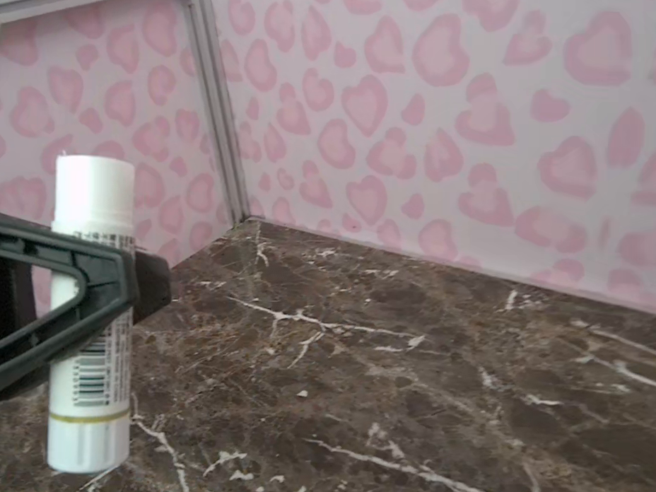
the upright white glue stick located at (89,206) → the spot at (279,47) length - 685 mm
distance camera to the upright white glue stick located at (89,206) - 133 mm
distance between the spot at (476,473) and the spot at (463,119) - 397 mm
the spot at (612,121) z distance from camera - 555 mm
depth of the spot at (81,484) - 409 mm
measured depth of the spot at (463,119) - 639 mm
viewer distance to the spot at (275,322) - 605 mm
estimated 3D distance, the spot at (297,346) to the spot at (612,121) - 388 mm
